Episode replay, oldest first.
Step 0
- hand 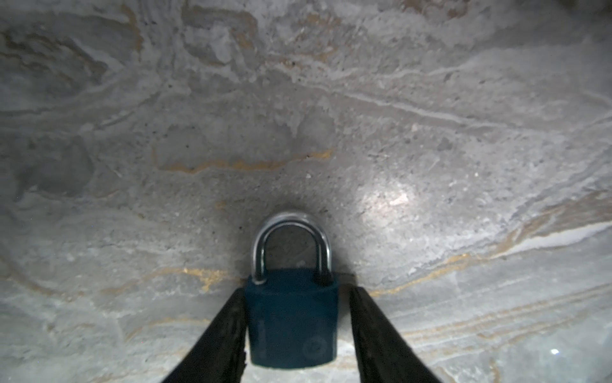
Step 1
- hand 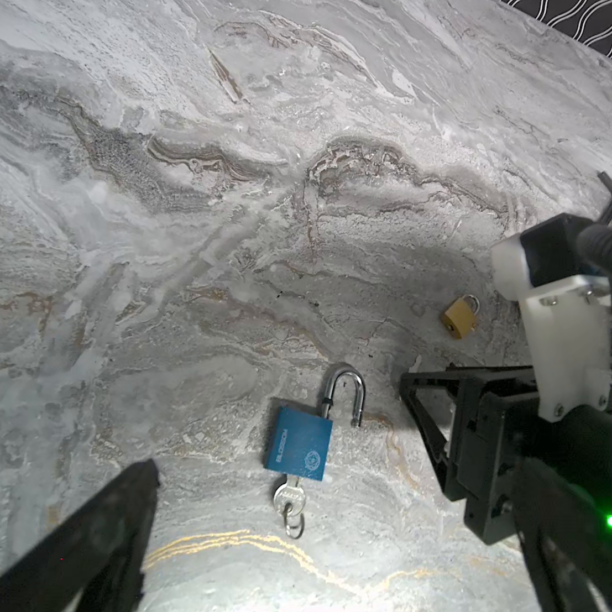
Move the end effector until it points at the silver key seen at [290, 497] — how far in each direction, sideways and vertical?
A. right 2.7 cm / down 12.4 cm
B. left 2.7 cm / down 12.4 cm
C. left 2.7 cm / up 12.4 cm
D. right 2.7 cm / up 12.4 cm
B. left 2.7 cm / down 12.4 cm

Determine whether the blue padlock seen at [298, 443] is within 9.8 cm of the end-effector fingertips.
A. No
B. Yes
A. No

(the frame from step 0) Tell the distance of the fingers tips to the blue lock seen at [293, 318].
1.1 cm

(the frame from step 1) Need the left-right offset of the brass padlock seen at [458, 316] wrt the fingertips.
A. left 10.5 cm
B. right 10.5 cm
B. right 10.5 cm

